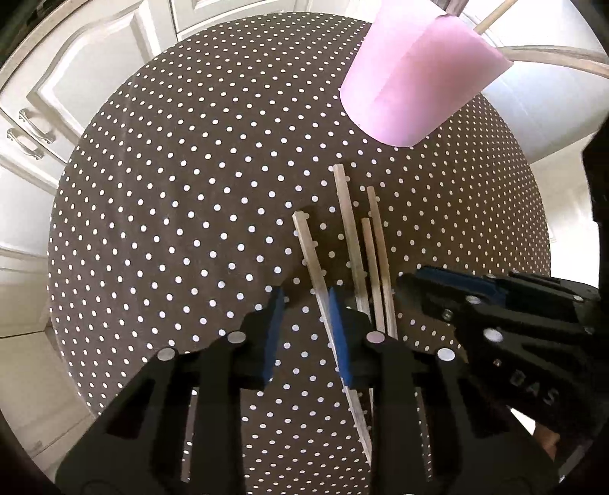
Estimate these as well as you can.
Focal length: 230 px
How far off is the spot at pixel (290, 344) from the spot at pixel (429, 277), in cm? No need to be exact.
8 cm
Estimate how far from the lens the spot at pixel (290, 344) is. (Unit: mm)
118 mm
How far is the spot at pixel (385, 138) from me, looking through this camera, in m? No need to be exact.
0.15 m
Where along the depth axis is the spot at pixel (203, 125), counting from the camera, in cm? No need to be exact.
13 cm
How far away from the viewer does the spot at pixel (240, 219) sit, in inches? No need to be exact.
5 in
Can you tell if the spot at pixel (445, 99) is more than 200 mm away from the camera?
no
